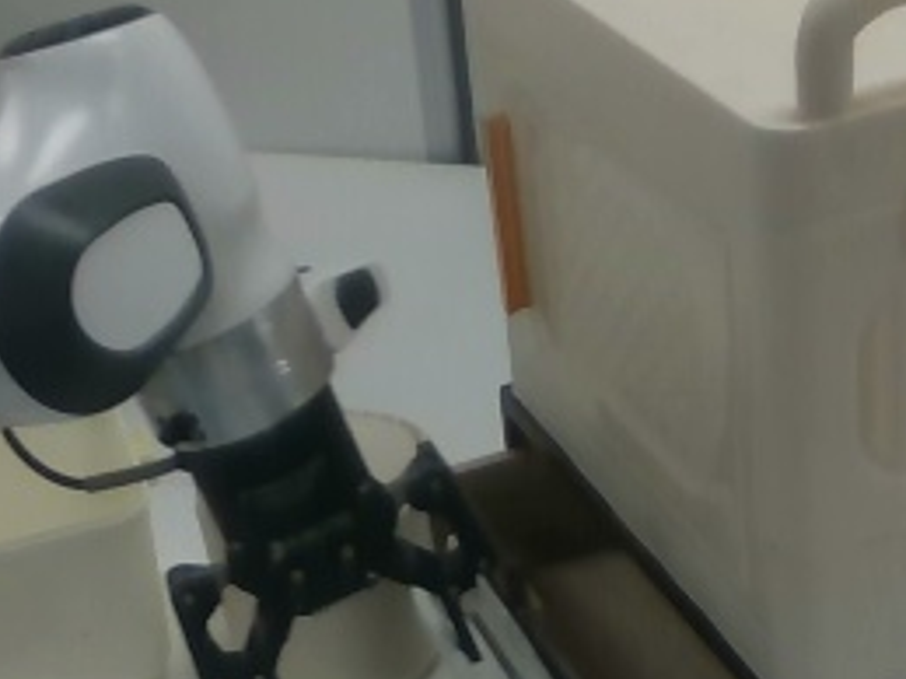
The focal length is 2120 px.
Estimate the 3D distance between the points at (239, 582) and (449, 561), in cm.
10.2
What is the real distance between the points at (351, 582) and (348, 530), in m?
0.027
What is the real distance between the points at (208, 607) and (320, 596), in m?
0.052
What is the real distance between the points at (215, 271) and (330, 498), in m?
0.119
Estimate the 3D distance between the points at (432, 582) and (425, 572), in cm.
0.7
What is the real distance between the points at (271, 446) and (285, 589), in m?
0.080
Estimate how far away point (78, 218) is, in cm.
79.7
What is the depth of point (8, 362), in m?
0.794
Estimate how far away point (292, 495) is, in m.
0.929
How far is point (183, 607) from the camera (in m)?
0.970
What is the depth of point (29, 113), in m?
0.821
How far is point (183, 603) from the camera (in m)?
0.969
